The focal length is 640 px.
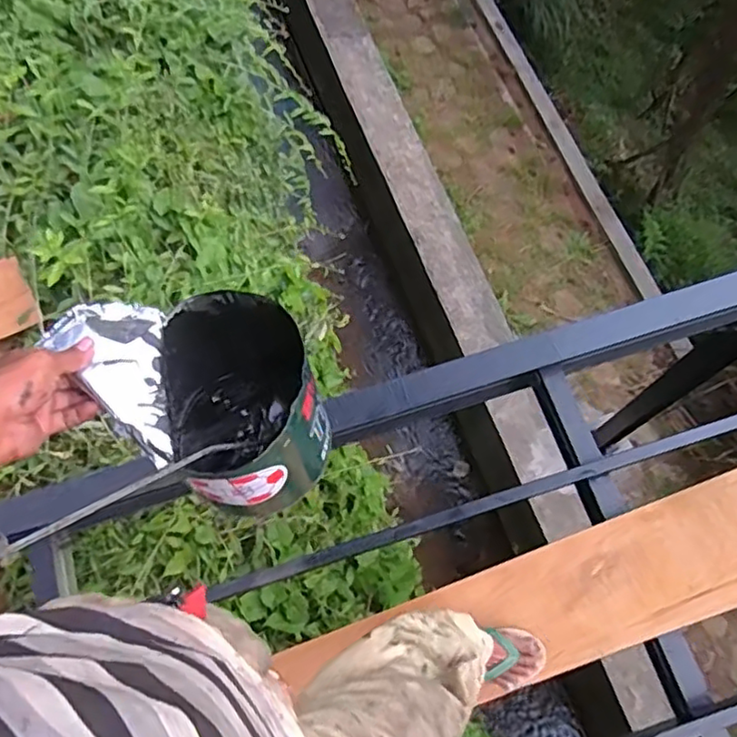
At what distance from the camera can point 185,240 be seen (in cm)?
184.5

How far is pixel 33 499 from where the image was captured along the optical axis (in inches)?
53.91

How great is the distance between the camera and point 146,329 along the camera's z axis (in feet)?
2.106

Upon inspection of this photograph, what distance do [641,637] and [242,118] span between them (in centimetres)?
219.2

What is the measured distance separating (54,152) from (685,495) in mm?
1891

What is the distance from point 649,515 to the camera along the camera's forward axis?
4.335ft

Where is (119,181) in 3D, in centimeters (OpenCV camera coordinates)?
(-68.1, -51.2, 175.5)

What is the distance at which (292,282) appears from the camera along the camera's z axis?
7.162 ft

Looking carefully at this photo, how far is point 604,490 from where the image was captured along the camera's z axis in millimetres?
1424

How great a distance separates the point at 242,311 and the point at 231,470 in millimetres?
192

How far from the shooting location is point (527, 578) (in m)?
1.296

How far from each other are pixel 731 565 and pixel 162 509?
129.3cm

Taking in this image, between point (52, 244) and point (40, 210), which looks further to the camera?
point (40, 210)

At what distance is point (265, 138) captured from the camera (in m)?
2.589

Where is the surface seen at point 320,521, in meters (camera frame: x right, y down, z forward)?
(-0.132, 0.425, 1.782)

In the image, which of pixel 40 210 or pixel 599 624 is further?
pixel 40 210

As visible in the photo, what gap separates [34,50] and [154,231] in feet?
2.086

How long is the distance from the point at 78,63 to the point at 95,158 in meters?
0.394

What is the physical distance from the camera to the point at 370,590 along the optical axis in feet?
5.983

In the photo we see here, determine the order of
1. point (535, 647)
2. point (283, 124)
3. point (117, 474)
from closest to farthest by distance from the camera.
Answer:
point (535, 647) → point (117, 474) → point (283, 124)

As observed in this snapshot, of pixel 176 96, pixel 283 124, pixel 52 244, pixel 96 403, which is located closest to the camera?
pixel 96 403

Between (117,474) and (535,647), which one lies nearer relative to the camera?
(535,647)

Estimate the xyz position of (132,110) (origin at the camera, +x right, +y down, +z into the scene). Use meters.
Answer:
(-0.725, -0.794, 1.975)
